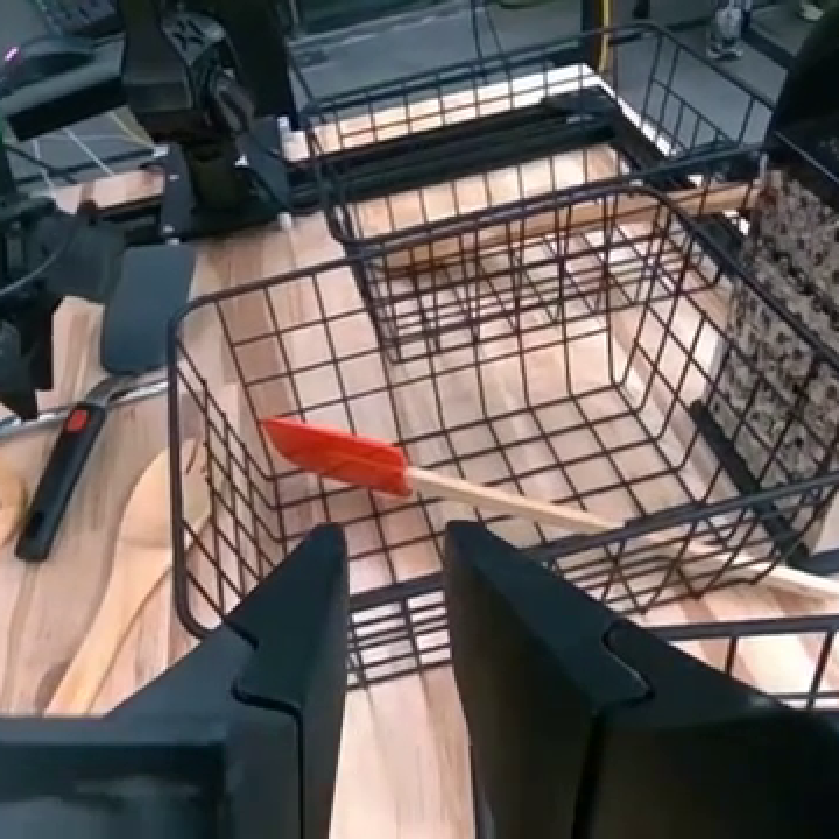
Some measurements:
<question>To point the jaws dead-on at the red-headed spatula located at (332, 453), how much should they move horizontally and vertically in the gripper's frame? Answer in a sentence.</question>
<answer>You'd move 0.5 inches to the left and 4.3 inches down.</answer>
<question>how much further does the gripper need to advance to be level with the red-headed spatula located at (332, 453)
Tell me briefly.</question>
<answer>11.4 inches.</answer>
